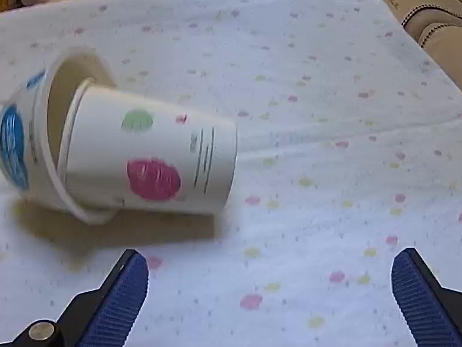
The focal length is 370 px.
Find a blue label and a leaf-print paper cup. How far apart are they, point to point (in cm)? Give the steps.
Blue label: pixel (12, 128), depth ≈ 14.5 cm
Leaf-print paper cup: pixel (131, 150), depth ≈ 15.9 cm
Gap across the image ≈ 6.1 cm
Depth gap = 15.9 - 14.5 = 1.4 cm
Total distance = √(gap across the image² + depth gap²) = √(6.1² + 1.4²) = 6.3 cm
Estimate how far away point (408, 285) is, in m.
0.102
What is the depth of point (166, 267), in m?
0.184
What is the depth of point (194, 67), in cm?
31.5
